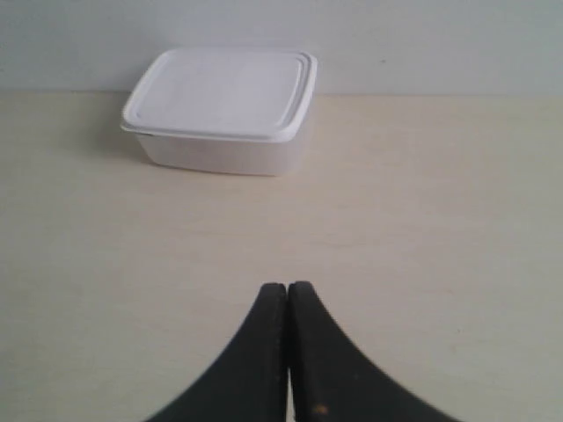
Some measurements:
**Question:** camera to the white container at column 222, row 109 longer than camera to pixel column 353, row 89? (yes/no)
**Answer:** no

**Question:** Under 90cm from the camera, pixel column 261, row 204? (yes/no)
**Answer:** yes

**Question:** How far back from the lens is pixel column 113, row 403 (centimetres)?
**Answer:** Pixel column 113, row 403 sits about 33.3cm away.

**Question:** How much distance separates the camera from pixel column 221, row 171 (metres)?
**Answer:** 0.460m from the camera.

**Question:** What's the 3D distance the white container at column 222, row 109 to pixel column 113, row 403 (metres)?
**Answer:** Close to 0.271m.

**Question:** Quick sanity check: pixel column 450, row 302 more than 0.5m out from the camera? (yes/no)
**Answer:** no

